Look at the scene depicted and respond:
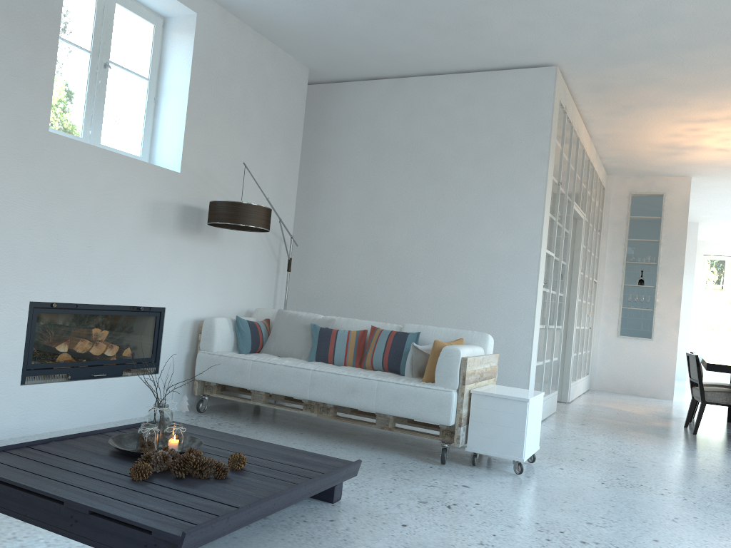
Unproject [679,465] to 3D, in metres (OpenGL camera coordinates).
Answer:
(2.35, -1.37, -4.73)

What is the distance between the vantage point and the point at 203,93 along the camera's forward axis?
495 centimetres

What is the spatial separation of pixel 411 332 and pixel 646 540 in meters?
2.27

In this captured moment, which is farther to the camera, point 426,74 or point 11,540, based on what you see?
point 426,74

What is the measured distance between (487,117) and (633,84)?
141cm

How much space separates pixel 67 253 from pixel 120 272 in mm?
438

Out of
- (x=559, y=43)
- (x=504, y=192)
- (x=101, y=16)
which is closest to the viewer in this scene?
(x=101, y=16)

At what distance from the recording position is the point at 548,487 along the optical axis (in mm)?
3768

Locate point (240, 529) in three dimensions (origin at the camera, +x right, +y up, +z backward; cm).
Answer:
(-52, -104, -264)

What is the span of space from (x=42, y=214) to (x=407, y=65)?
11.6ft

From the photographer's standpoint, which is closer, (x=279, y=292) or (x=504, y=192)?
(x=504, y=192)

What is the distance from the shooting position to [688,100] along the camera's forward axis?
20.1 ft

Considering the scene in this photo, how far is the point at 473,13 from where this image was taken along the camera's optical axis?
4.76m

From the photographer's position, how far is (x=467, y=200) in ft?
19.1

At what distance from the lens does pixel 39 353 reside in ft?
12.7

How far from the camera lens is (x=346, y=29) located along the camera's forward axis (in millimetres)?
5263

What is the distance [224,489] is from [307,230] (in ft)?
14.0

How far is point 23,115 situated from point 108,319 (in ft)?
4.58

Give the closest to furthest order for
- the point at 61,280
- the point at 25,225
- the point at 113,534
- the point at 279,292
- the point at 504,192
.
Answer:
the point at 113,534 < the point at 25,225 < the point at 61,280 < the point at 504,192 < the point at 279,292

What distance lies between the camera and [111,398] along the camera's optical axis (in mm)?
4361

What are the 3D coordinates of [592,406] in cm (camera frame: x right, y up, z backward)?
(272, -149, -759)

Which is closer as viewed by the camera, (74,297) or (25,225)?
(25,225)

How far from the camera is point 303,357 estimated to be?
5.01 metres
